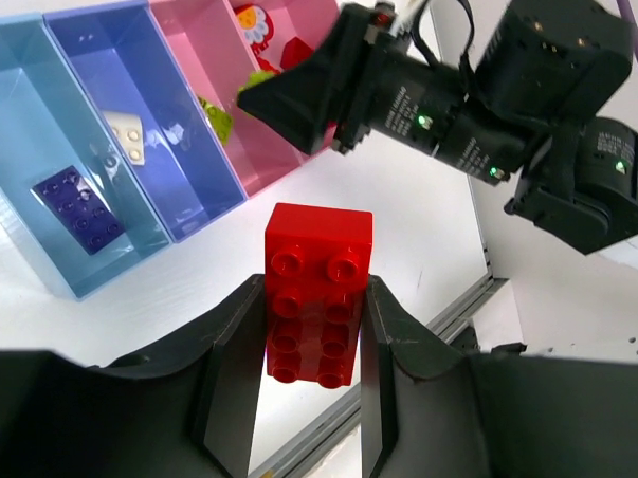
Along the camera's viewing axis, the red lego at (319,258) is 0.123 m out.
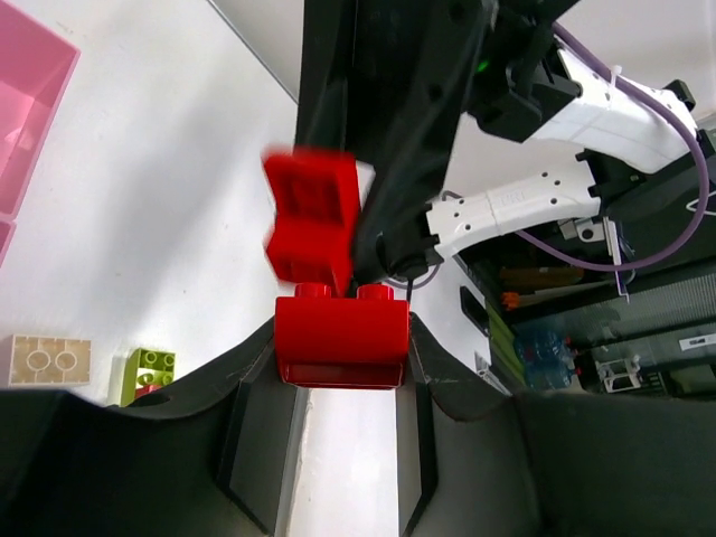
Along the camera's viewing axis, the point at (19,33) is 0.295 m out.
